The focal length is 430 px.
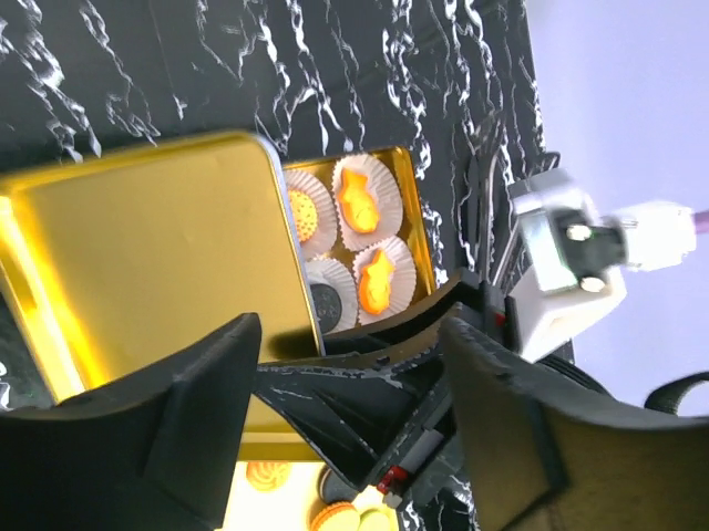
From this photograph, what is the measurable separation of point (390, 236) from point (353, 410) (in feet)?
0.83

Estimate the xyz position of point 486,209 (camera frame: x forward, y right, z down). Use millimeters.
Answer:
(554, 168, -77)

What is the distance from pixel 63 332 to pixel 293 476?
236 mm

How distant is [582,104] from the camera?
615 mm

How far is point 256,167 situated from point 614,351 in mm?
698

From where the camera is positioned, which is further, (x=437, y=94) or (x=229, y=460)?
(x=437, y=94)

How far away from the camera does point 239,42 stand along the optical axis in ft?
1.18

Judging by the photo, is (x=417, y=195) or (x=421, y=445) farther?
(x=417, y=195)

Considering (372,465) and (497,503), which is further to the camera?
(372,465)

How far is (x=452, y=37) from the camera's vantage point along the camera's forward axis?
0.51 meters

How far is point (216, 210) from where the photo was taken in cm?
21.1

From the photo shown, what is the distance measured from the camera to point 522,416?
83mm

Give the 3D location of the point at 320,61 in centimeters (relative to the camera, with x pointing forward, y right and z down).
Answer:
(40.7, -3.4, -19.8)

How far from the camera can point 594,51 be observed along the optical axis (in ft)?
1.91

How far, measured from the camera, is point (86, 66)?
0.976ft

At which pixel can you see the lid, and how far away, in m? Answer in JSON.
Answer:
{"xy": [145, 266], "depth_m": 0.228}

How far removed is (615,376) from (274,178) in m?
0.72

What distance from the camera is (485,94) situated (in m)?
0.55
